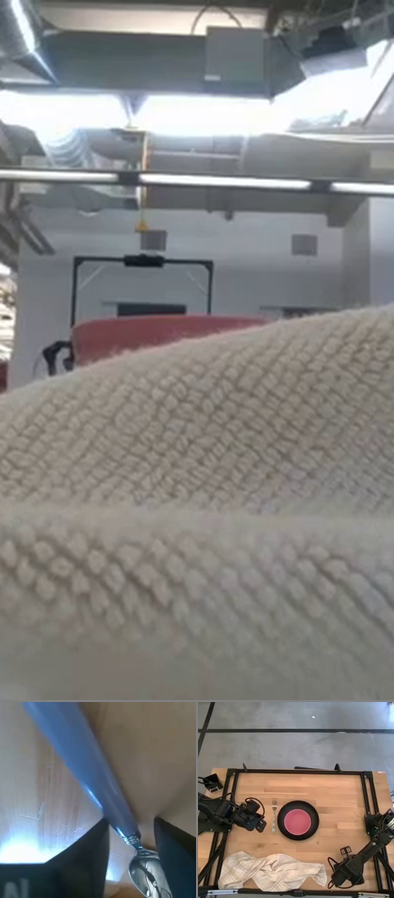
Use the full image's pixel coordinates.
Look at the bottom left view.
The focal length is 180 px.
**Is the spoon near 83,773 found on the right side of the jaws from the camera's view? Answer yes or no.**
No

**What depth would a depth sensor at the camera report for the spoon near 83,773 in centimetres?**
7.5 centimetres

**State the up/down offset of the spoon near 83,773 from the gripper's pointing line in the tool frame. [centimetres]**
4.0 centimetres up

